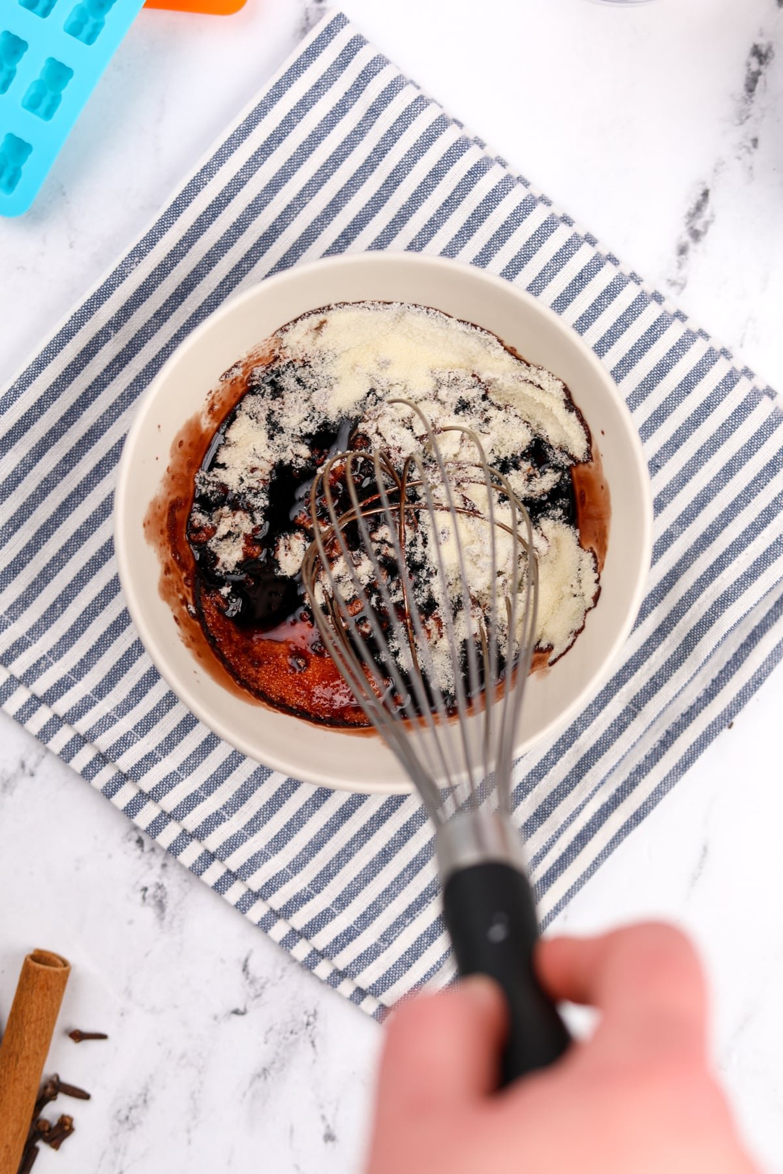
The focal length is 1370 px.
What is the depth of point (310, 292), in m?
0.428
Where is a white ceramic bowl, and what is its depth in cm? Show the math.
Position in the image: (261, 323)
Edge pixels: (143, 638), (603, 370)
Size in the image = √((603 − 143)² + (638 − 370)²) = 532 px
Physical size ≈ 16.5 cm
Distance from the camera = focal length × physical size / size in the image = 1370 × 16.5 / 532 = 42.5 cm
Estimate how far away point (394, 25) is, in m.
0.503
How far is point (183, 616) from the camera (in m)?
0.455
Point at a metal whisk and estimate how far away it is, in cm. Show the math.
Position in the image: (443, 676)
Edge pixels: (396, 399), (527, 1071)
Size in the image = √((527 − 396)² + (1071 − 399)²) = 685 px
Physical size ≈ 22.7 cm
Distance from the camera = focal length × physical size / size in the image = 1370 × 22.7 / 685 = 45.4 cm
